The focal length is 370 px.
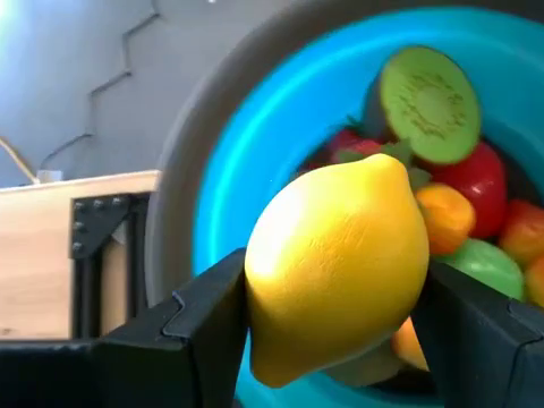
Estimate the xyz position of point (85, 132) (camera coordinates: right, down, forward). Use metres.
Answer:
(-0.695, -0.269, 1.407)

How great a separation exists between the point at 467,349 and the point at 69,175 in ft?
5.03

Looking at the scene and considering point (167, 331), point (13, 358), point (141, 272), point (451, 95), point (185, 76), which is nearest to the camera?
point (13, 358)

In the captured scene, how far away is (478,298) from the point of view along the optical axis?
0.07 m

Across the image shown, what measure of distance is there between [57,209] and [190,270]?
1.097 ft

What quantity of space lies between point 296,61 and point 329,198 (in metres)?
0.09

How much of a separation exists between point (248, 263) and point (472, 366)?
0.05 m

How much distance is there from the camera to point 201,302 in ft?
0.24

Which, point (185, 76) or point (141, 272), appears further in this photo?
point (185, 76)

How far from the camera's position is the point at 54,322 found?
368mm

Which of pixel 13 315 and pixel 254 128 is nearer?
pixel 254 128

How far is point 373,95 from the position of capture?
0.490 ft

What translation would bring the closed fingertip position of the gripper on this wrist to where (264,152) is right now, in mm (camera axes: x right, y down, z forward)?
(-19, -43, 53)

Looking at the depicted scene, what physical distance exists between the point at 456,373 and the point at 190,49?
60.00 inches

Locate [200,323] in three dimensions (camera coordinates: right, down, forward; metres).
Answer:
(-0.013, 0.021, 0.065)

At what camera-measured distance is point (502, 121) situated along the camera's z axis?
16.6 centimetres

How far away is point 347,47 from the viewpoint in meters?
0.15

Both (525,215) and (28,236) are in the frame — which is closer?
(525,215)

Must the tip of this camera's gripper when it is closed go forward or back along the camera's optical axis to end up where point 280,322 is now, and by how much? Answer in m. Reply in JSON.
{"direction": "back", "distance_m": 0.028}

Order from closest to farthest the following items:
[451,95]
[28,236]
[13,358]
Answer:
[13,358] → [451,95] → [28,236]

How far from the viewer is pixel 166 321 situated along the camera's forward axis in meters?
0.07

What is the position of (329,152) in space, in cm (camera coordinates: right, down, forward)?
(2.8, -2.5, 17.8)

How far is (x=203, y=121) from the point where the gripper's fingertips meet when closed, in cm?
6.9

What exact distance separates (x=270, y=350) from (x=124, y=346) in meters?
0.05

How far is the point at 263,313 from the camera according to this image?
84 millimetres

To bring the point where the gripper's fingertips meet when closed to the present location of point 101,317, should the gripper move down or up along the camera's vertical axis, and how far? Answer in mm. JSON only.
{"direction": "down", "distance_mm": 91}

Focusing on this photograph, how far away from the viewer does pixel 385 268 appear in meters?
0.08
